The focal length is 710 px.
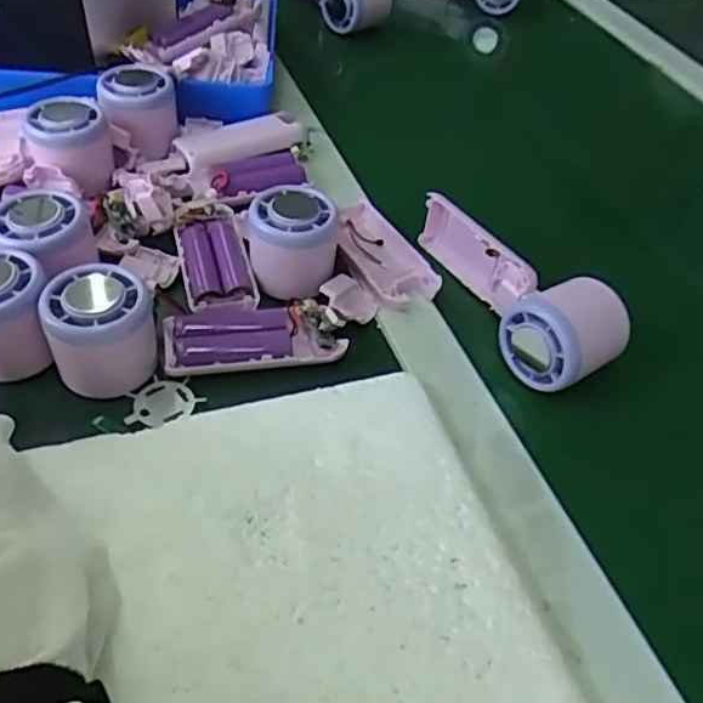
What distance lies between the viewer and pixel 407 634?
30.8cm

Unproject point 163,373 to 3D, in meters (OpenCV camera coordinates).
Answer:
(-0.106, 0.012, 0.400)

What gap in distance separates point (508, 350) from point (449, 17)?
577 millimetres

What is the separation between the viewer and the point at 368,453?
372 millimetres

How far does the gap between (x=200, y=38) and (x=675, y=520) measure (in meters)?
0.558

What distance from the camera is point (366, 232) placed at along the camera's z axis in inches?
19.72

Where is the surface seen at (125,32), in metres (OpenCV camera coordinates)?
(-0.189, -0.268, 0.593)

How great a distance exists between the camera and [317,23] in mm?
763

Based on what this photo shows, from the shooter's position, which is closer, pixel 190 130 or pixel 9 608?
pixel 9 608

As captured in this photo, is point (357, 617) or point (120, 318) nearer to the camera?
point (357, 617)

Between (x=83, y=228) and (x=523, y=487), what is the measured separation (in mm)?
292

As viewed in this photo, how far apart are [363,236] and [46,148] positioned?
0.735 ft

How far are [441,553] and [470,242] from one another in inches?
8.61

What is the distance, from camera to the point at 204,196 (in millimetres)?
505

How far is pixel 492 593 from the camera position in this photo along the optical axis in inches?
12.69

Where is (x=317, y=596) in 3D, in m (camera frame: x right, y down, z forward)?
(-0.015, 0.109, 0.315)

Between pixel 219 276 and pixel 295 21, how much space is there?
0.473 meters

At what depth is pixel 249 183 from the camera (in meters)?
0.510

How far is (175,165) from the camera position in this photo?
0.525 m

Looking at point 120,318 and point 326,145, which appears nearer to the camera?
point 120,318

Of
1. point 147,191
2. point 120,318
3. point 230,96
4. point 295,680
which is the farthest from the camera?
point 230,96

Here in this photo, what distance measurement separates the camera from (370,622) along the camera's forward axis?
1.022 feet

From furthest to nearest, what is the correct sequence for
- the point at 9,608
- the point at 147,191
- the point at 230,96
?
the point at 230,96 → the point at 147,191 → the point at 9,608
